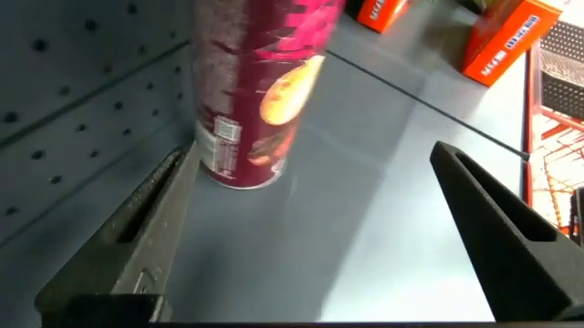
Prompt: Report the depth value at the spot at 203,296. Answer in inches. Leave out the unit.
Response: 6.2

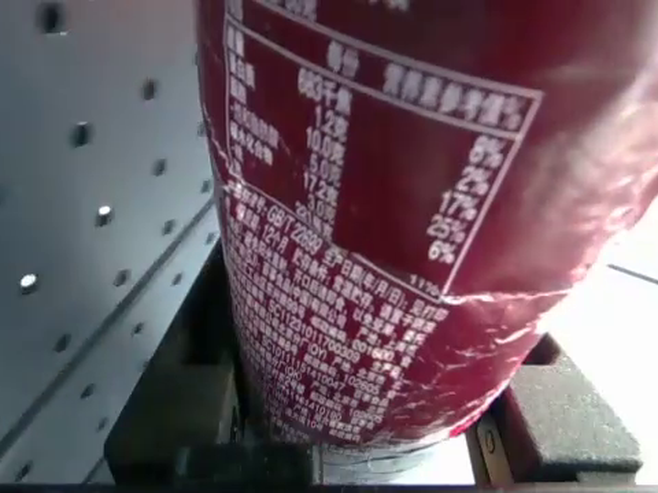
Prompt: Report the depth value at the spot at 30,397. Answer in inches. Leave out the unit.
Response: 4.1

